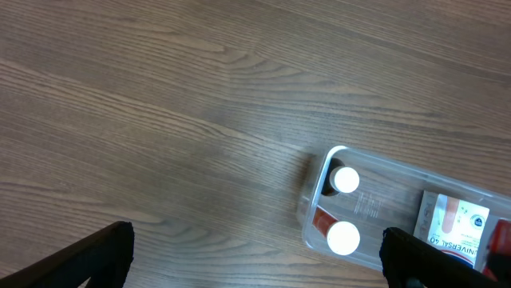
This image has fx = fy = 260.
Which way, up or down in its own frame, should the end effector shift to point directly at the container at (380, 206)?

down

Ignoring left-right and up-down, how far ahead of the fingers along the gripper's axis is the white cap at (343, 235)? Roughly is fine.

127 mm

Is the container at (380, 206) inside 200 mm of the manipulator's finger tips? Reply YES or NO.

NO

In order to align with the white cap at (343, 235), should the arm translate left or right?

right

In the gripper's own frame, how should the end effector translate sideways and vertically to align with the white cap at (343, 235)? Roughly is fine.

right 90 mm; down 129 mm

